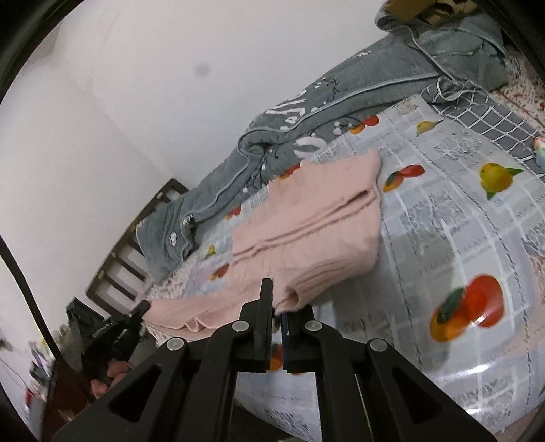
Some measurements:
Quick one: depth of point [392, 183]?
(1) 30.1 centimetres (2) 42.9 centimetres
(1)
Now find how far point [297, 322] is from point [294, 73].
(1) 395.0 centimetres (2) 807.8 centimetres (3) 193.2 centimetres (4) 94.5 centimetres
(4)
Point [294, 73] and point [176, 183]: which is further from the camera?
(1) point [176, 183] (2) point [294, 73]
(1)
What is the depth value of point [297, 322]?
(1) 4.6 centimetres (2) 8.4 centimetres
(2)
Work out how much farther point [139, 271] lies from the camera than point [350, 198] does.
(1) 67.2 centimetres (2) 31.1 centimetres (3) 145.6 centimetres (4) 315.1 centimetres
(1)
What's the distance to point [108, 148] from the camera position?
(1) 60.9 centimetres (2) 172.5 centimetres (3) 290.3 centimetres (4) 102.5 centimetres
(4)
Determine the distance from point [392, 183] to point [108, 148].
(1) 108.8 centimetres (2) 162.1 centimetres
(2)
